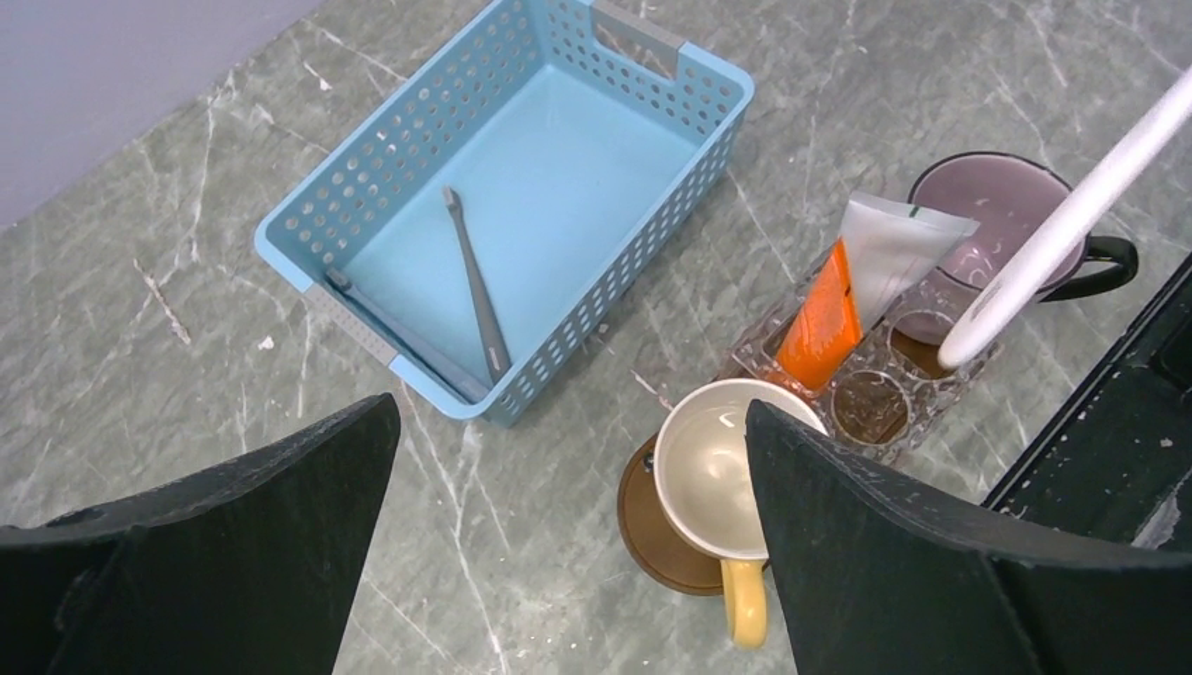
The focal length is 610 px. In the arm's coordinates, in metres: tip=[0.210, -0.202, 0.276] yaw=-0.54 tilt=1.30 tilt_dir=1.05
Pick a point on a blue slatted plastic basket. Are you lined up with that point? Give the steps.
Blue slatted plastic basket: pixel (577, 144)
Where the gripper would land, going straight down: (617, 528)
Offset right in the image ≈ -0.031 m
Offset up in the image ≈ 0.305 m
Image right, in the arm's axes = (cos(yaw), sin(yaw)) = (cos(-0.54), sin(-0.54)) = (0.858, -0.514)
Image up, in the arm's axes = (-sin(yaw), cos(yaw)) = (0.514, 0.858)
Move = offset right · image right + offset up · image up = -0.031 · (0.858, -0.514) + 0.305 · (0.514, 0.858) = (0.130, 0.278) m
New position = tip + move = (0.210, -0.202) + (0.130, 0.278) = (0.340, 0.076) m
Distance to move = √(0.130² + 0.278²) = 0.307 m
Lined up (within 0.02 m)? 0.307 ≥ 0.02, so no
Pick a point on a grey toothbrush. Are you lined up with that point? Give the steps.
Grey toothbrush: pixel (485, 317)
Where the gripper would land, going straight down: (617, 528)
Offset right in the image ≈ -0.096 m
Offset up in the image ≈ 0.150 m
Image right, in the arm's axes = (cos(yaw), sin(yaw)) = (cos(-0.54), sin(-0.54)) = (0.858, -0.514)
Image up, in the arm's axes = (-sin(yaw), cos(yaw)) = (0.514, 0.858)
Move = offset right · image right + offset up · image up = -0.096 · (0.858, -0.514) + 0.150 · (0.514, 0.858) = (-0.005, 0.178) m
New position = tip + move = (0.210, -0.202) + (-0.005, 0.178) = (0.205, -0.024) m
Distance to move = √((-0.005)² + 0.178²) = 0.178 m
Lined up (within 0.02 m)? 0.178 ≥ 0.02, so no
